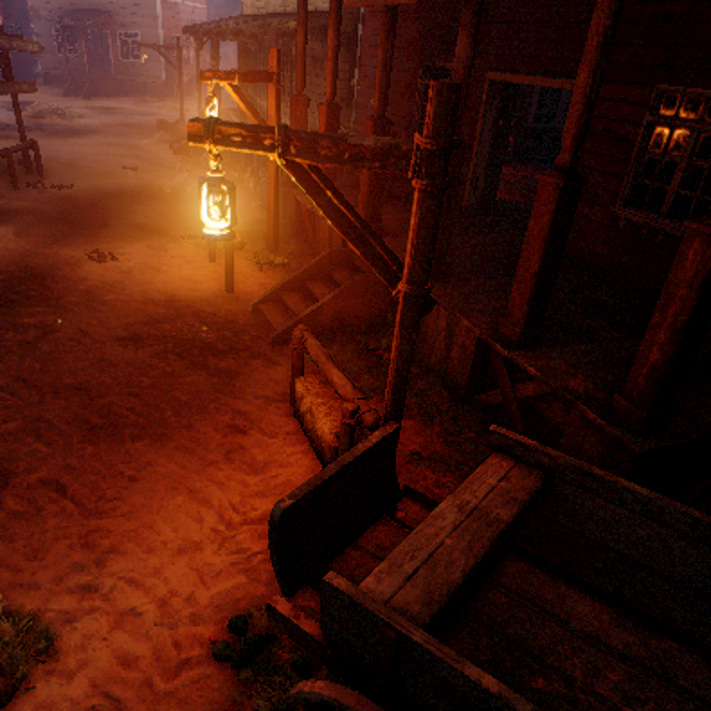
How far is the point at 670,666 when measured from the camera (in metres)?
2.87

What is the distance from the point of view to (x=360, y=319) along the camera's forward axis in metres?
8.30

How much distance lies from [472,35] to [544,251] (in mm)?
2663

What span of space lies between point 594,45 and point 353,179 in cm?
866

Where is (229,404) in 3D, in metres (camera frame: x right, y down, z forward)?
(-1.46, 0.58, 6.52)

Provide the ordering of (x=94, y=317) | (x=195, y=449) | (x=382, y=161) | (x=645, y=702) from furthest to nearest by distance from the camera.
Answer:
1. (x=94, y=317)
2. (x=195, y=449)
3. (x=382, y=161)
4. (x=645, y=702)

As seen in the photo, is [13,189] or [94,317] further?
[13,189]

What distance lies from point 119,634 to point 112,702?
49 centimetres

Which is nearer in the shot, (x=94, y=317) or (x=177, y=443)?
(x=177, y=443)

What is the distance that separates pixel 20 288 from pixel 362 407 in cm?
680

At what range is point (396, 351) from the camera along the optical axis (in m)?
3.93

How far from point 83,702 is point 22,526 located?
6.05ft

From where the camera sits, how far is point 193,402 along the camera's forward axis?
21.3 feet

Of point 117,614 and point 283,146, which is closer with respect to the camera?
point 283,146

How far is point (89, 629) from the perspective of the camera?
3.73m

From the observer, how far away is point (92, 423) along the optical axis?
19.4 ft

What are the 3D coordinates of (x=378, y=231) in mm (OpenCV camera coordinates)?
(348, -1921, 9461)

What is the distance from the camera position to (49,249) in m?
10.7

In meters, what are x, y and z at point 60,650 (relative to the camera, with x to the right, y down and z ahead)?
(-1.98, 1.98, 3.57)

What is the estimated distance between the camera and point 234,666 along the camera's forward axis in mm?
3257

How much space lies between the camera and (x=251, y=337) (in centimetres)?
811

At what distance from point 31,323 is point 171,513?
15.3ft

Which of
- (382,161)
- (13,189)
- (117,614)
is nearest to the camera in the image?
(382,161)
